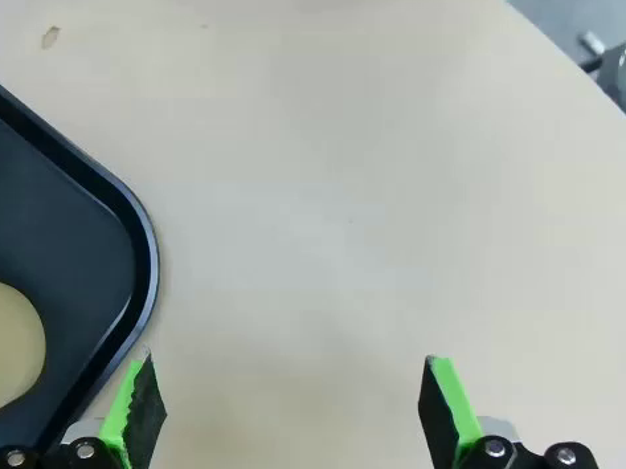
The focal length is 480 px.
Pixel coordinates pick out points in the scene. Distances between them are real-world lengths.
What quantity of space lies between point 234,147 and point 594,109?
0.903 ft

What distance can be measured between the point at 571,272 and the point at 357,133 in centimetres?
17.0

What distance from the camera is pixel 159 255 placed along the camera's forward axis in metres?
0.243

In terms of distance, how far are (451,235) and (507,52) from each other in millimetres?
145

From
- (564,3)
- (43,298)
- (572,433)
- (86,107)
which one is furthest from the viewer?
(564,3)

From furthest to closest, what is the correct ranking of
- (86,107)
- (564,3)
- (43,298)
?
(564,3) > (86,107) > (43,298)

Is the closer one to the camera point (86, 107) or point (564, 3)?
point (86, 107)

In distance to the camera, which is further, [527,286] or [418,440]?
[527,286]

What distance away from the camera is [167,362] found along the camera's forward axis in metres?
0.235

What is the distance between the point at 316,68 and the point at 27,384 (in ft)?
0.787

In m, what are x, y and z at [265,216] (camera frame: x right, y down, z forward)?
(-0.025, -0.010, 0.257)

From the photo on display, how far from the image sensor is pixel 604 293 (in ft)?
0.967

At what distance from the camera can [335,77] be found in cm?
27.8

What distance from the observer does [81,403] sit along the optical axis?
0.215m

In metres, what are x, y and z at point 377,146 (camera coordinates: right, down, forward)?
(0.038, -0.051, 0.276)

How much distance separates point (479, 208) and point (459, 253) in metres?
0.032

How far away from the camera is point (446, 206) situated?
0.279 m

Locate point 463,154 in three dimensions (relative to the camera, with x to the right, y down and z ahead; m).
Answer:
(0.094, -0.050, 0.287)

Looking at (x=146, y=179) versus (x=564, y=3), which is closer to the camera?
(x=146, y=179)

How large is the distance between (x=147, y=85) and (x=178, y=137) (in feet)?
0.123

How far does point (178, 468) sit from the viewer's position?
0.227m

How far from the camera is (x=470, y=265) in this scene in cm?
27.6

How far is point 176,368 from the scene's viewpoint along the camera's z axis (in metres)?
0.235
